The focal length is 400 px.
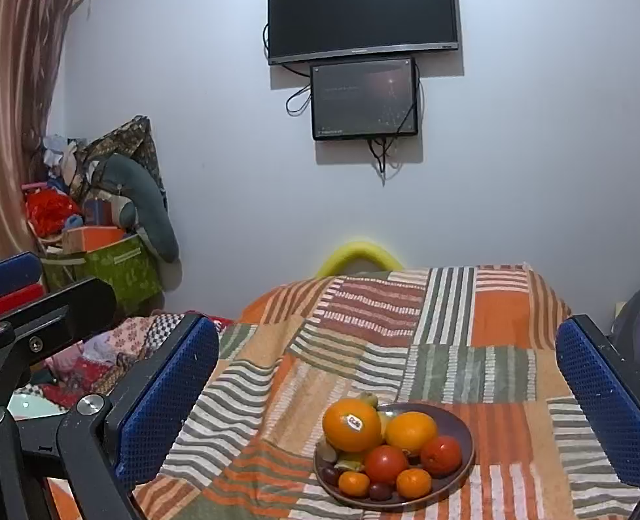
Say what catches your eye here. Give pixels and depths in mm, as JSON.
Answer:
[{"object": "dark plate", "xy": [458, 422], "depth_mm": 463}, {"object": "striped patchwork bedspread", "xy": [436, 363], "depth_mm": 645}]

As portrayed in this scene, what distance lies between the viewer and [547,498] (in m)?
0.325

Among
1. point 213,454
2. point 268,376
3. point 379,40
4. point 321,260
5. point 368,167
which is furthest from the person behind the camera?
point 321,260

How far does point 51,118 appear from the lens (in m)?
1.763

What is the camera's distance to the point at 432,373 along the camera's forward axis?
629 mm

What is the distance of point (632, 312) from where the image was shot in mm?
1179

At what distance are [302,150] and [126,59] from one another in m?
1.040

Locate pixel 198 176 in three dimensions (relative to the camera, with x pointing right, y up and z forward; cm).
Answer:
(-53.3, 34.3, 167.7)

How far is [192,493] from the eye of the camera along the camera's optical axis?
1.301 ft

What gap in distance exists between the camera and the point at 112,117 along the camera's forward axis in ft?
5.668

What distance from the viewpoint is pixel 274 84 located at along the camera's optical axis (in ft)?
4.840

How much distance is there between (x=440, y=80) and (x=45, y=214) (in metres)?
1.742

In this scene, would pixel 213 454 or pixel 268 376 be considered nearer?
pixel 213 454

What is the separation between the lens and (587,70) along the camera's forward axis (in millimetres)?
1123

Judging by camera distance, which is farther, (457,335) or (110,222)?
(110,222)

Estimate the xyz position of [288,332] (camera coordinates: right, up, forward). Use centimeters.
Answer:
(-5.7, -12.8, 71.0)

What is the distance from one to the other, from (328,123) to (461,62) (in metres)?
0.536

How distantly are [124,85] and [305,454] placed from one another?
184.4cm
